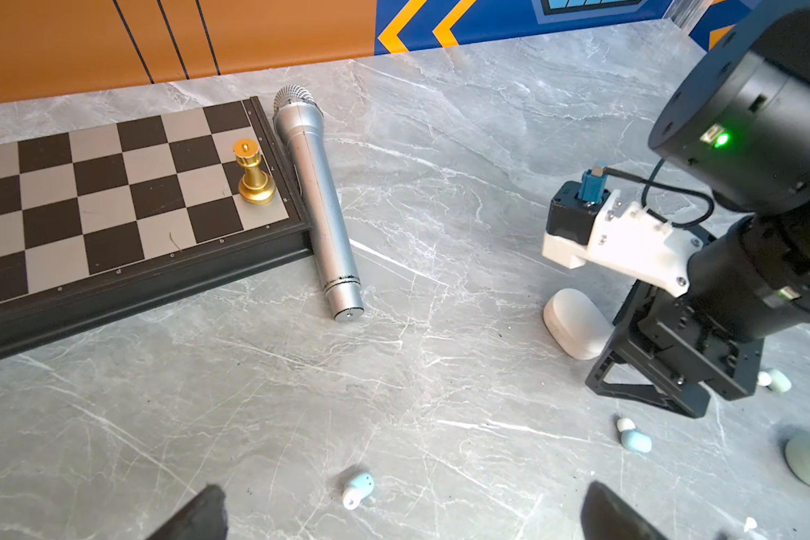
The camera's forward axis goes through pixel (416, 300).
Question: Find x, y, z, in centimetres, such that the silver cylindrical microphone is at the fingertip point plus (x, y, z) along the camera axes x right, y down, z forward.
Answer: (-10.1, -21.3, 25.0)

